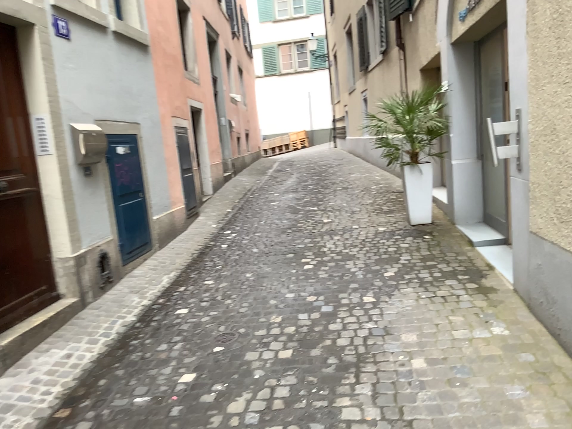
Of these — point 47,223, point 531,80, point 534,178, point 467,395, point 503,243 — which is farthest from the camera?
point 503,243

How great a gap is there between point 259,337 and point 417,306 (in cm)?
113

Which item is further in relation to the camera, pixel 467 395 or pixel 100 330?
pixel 100 330

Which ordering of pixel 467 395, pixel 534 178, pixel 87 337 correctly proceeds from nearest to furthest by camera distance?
pixel 467 395 < pixel 534 178 < pixel 87 337

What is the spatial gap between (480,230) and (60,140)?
4.04m

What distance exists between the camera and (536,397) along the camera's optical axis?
2229 millimetres

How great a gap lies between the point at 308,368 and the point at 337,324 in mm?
558

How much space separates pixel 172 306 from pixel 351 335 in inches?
62.1

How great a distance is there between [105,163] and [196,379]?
2.34 metres

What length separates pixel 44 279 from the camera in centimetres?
370

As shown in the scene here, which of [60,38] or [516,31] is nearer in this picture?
[516,31]

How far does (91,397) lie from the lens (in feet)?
8.81

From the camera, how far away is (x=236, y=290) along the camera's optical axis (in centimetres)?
407

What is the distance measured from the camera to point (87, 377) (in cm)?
289

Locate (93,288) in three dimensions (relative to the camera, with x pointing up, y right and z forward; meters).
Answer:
(-0.62, -1.58, 3.99)

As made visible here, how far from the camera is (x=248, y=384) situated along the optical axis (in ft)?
8.66

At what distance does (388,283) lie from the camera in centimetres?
380

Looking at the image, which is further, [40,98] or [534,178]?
[40,98]

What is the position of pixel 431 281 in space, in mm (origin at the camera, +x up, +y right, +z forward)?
(-525, 1180, 3727)

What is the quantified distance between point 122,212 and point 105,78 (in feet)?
4.11

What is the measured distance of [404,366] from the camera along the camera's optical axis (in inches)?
103

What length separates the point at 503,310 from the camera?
3.11m

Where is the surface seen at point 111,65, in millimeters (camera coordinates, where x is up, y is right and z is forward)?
(1420, -1605, 4492)
